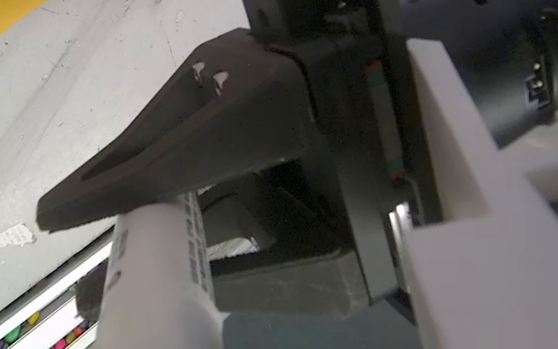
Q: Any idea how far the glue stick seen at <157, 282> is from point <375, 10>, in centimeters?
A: 8.0 cm
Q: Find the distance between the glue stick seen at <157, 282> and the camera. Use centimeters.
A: 9.7 cm
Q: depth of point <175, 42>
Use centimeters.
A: 37.2 cm
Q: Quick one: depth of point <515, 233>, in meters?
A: 0.077 m
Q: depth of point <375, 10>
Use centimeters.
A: 12.5 cm
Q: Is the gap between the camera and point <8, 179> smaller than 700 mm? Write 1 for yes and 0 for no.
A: 1
